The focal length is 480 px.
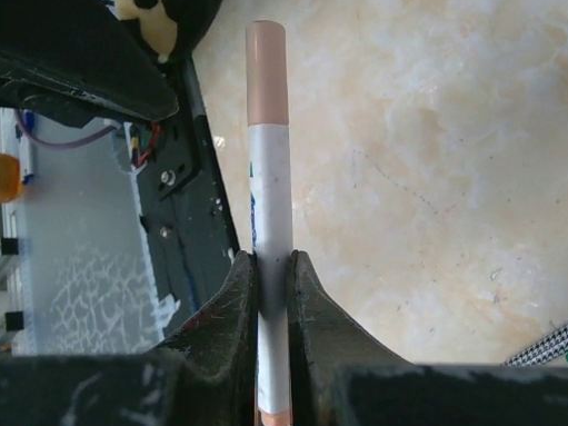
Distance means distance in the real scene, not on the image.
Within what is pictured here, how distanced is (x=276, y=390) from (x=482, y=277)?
0.137 m

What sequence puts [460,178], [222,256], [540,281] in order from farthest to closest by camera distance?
[222,256] > [460,178] > [540,281]

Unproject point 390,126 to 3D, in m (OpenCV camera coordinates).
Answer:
(0.061, -0.050, 0.274)

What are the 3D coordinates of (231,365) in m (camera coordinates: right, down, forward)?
(-0.008, 0.023, 0.073)

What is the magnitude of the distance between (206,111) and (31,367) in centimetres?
39.6

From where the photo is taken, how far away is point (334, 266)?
0.994 ft

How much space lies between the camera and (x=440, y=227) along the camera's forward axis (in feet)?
0.821

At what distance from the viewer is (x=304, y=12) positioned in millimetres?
328

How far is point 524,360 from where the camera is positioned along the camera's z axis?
0.703 ft

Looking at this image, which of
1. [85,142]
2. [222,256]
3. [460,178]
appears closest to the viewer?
[460,178]

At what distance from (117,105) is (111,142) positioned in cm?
40.5

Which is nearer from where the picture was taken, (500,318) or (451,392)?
(451,392)

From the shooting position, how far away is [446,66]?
0.249 m

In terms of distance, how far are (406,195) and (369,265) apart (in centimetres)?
4.7

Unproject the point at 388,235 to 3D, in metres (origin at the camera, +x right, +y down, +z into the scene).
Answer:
(0.060, 0.012, 0.274)

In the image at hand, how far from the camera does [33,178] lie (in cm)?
71.9

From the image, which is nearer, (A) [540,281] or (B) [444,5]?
(A) [540,281]

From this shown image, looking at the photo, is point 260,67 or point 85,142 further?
point 85,142

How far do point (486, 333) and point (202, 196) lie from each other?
252 millimetres

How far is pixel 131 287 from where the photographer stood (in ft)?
1.591

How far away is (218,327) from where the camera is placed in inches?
3.57

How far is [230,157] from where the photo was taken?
1.258 feet

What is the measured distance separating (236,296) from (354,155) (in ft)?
0.654
